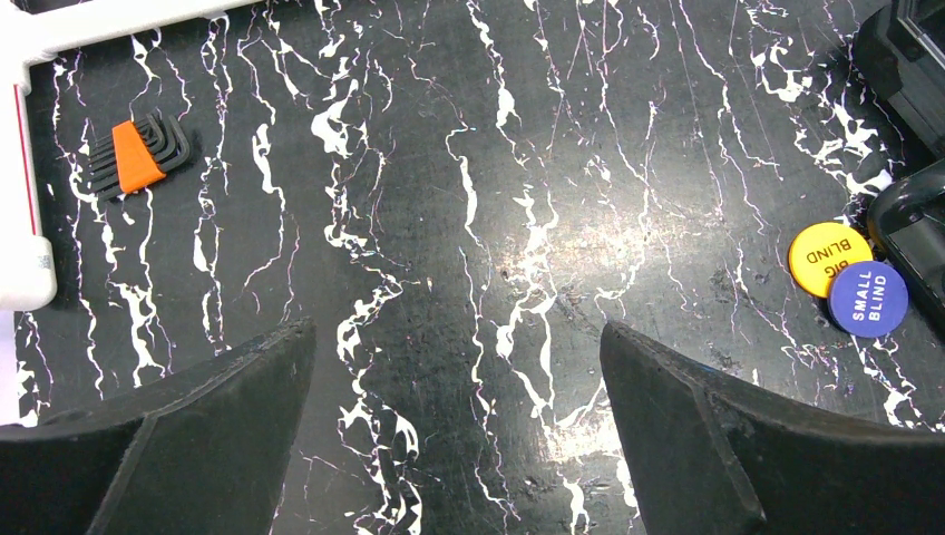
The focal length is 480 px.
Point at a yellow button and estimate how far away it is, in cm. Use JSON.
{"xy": [829, 254], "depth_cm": 30.3}
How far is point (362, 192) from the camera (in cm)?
33.9
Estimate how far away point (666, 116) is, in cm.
32.6
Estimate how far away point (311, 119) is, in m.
0.348
